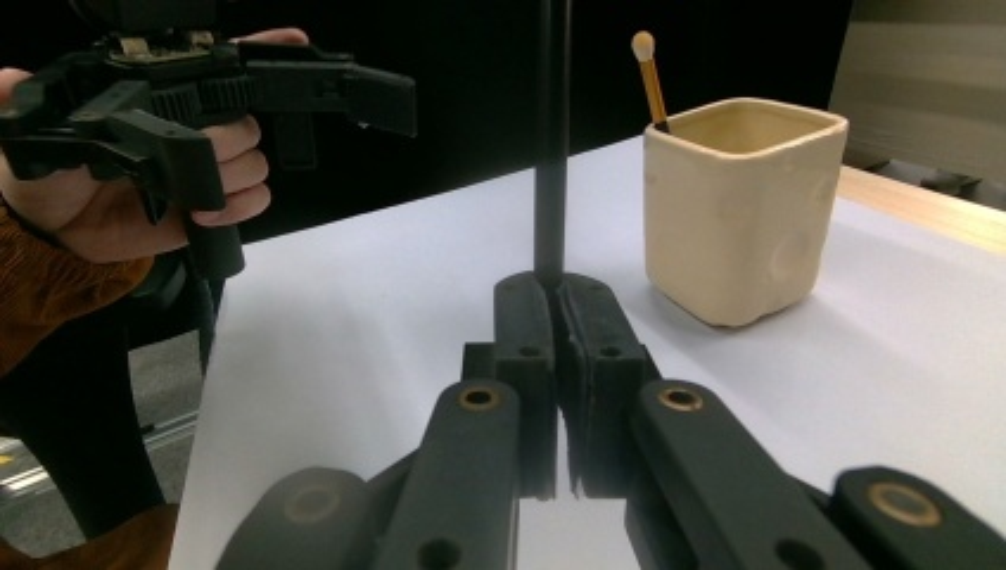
The length of the beige cup is about 137 millimetres.
